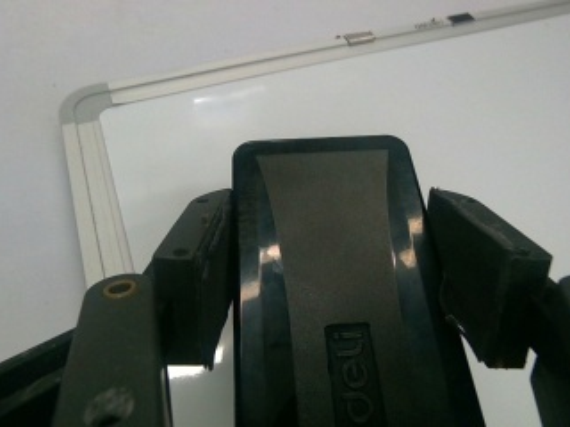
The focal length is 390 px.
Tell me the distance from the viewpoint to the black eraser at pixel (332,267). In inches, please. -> Estimated at 3.4 in.
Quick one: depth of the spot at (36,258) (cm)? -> Around 15.4 cm.
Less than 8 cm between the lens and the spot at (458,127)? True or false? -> False.
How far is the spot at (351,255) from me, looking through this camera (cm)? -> I'd say 8.7 cm.
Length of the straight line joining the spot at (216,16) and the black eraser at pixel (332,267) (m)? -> Best guess: 0.230 m.
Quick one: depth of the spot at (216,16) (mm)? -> It's roughly 257 mm from the lens.
